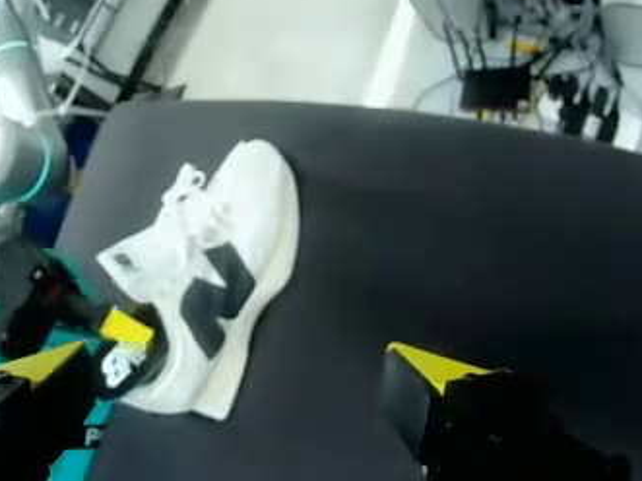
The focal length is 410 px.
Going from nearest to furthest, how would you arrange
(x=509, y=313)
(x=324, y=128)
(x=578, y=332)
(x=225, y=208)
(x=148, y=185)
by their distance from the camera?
(x=578, y=332)
(x=509, y=313)
(x=225, y=208)
(x=324, y=128)
(x=148, y=185)

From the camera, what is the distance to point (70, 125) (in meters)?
2.421

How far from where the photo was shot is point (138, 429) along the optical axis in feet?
1.540

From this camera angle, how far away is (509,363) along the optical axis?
0.247 m

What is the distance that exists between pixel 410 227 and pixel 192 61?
261.3 centimetres

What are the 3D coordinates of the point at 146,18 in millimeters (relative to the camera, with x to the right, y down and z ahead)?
(-1391, -1839, 2804)

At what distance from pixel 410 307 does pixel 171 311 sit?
0.198 meters

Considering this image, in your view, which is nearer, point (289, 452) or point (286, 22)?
point (289, 452)

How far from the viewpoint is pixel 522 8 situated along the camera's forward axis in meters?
0.877

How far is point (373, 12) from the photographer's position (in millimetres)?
1544

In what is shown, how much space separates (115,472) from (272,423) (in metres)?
0.327

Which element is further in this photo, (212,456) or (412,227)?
(212,456)

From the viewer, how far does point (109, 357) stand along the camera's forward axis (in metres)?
0.331

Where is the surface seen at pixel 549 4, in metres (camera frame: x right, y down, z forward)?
(0.620, -0.558, 0.800)

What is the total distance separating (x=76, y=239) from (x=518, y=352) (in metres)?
0.886

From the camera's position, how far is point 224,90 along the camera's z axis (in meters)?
2.114

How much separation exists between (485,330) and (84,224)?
842mm

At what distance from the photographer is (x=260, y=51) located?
1992 millimetres

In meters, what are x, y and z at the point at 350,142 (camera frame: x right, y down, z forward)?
(0.029, -0.092, 0.385)

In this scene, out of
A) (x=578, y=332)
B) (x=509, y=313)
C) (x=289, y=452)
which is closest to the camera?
(x=578, y=332)

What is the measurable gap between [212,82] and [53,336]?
2.078m

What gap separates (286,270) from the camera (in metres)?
0.377

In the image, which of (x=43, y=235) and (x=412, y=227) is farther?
(x=43, y=235)
